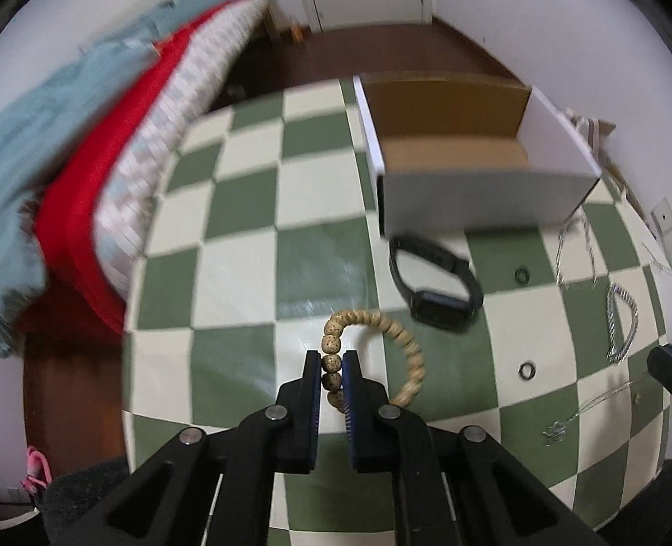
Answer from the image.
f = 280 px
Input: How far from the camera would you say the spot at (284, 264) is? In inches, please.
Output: About 8.5 inches
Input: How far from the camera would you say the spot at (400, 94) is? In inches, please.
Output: About 8.2 inches
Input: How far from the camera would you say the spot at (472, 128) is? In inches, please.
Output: About 9.3 inches
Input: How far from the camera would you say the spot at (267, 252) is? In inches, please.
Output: About 8.8 inches
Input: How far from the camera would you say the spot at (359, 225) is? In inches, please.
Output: About 8.7 inches
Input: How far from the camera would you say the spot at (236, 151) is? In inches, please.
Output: About 11.3 inches
